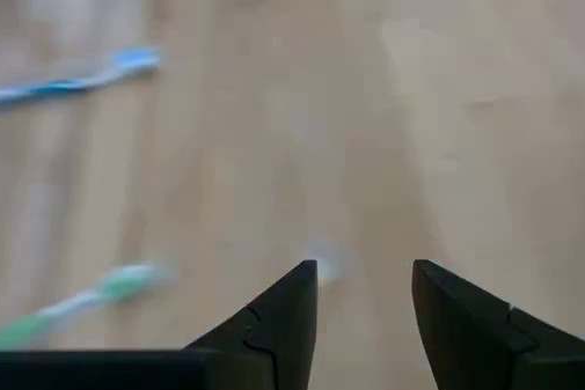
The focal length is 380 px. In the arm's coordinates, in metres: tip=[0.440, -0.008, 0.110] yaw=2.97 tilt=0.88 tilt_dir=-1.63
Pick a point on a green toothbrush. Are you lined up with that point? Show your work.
Green toothbrush: pixel (132, 278)
Going straight down, the gripper lands at: (373, 339)
Gap right in the picture ≈ -0.136 m
Gap up in the picture ≈ 0.034 m
Picture right, in the arm's axes = (cos(yaw), sin(yaw)) = (cos(2.97), sin(2.97)) = (-0.985, 0.171)
Picture up, in the arm's axes = (-sin(yaw), cos(yaw)) = (-0.171, -0.985)
Move = gap right × picture right + gap up × picture up = -0.136 × (-0.985, 0.171) + 0.034 × (-0.171, -0.985) = (0.128, -0.057) m
Goal = tip + move = (0.440, -0.008) + (0.128, -0.057) = (0.568, -0.065) m
Distance to move = √(0.128² + (-0.057)²) = 0.140 m
Lined up (within 0.02 m)? 0.140 ≥ 0.02, so no
